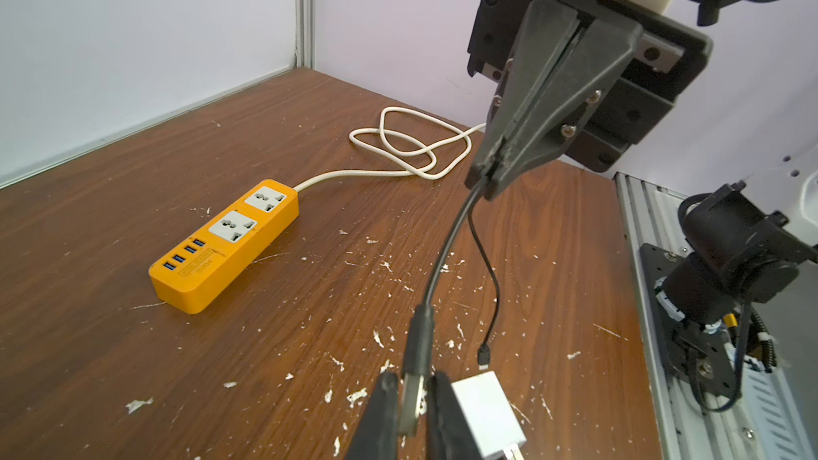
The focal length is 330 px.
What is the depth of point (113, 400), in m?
0.242
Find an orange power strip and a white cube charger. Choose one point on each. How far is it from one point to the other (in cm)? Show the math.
Orange power strip: pixel (224, 245), depth ≈ 32.3 cm
White cube charger: pixel (490, 411), depth ≈ 25.8 cm
Offset across the image ≈ 26.7 cm
Depth offset = 32.3 - 25.8 = 6.5 cm
Straight-line distance = √(offset across the image² + depth offset²) = √(26.7² + 6.5²) = 27.5 cm
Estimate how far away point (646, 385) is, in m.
0.326
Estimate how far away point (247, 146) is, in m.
0.499
